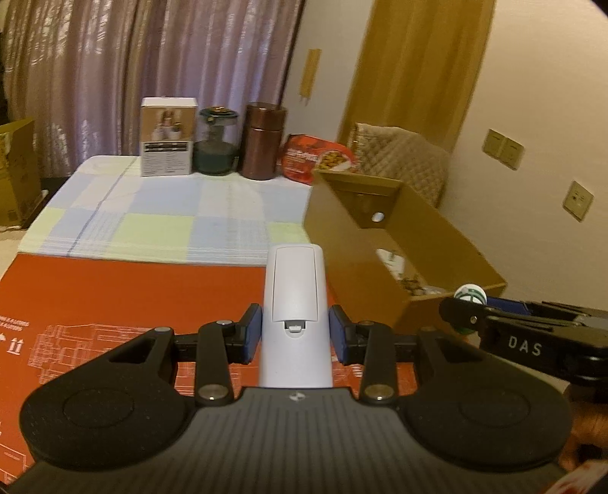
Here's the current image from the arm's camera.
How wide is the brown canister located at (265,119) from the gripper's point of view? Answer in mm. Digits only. 100
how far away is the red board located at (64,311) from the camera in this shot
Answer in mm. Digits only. 287
